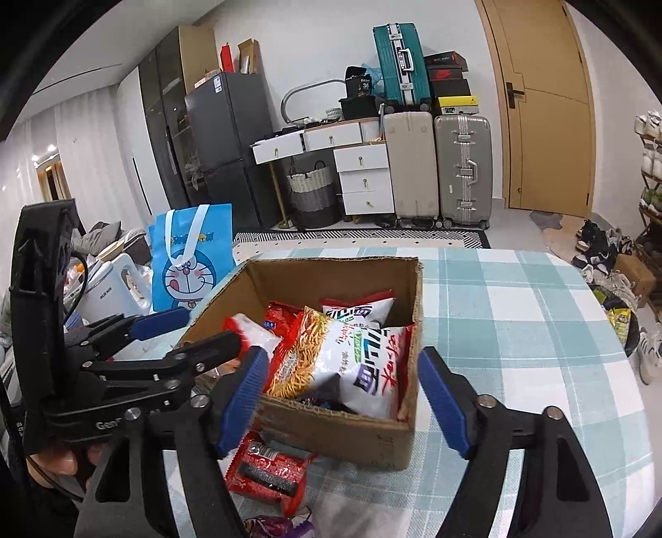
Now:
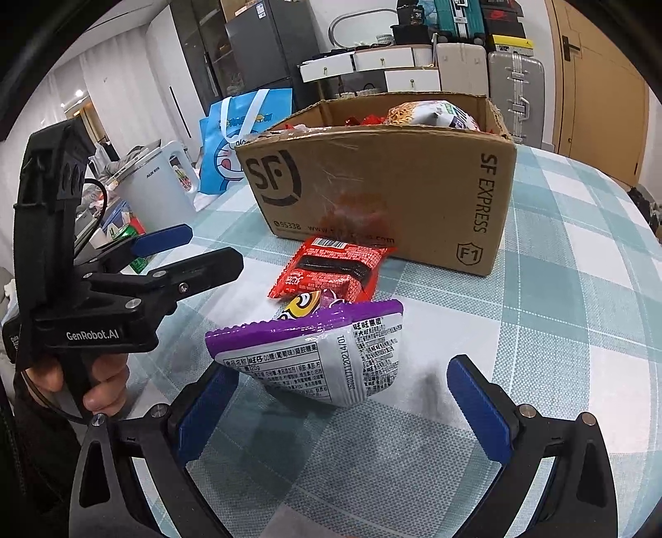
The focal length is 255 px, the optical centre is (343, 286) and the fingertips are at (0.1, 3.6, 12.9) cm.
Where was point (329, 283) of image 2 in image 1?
[265, 494]
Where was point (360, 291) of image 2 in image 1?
[290, 501]
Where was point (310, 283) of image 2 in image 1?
[252, 491]
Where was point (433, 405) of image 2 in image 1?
out of view
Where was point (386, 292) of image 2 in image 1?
[314, 489]
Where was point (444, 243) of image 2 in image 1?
[358, 459]
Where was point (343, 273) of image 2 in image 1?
[275, 489]
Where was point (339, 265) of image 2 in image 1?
[272, 480]
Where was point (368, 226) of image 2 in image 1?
[293, 440]
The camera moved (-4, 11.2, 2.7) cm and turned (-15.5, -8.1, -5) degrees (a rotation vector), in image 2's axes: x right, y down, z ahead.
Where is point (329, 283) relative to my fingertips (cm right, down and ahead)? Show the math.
Match in image 1: (265, 494)
Lens distortion: too large to triangulate
Depth ≈ 15.5 cm
Right of the camera = (x − centre x) × depth / focal length = (329 − 343) × 15.5 / 255 = -0.9 cm
Down from the camera = (y − centre y) × depth / focal length = (283 − 286) × 15.5 / 255 = -0.2 cm
From the fingertips = (right, down, depth) − fingertips = (-0.9, -0.2, 15.5) − (0.1, 3.6, 12.9) = (-1.0, -3.8, 2.6) cm
Between the fingers? no
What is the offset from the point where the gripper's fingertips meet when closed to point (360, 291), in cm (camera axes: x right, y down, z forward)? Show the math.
Match in image 1: (290, 501)
Lens distortion: too large to triangulate
Depth ≈ 15.3 cm
Right of the camera = (x − centre x) × depth / focal length = (360 − 343) × 15.3 / 255 = 1.0 cm
Down from the camera = (y − centre y) × depth / focal length = (291 − 286) × 15.3 / 255 = 0.3 cm
From the fingertips = (right, down, depth) − fingertips = (1.0, 0.3, 15.3) − (0.1, 3.6, 12.9) = (0.9, -3.3, 2.4) cm
Between the fingers? no
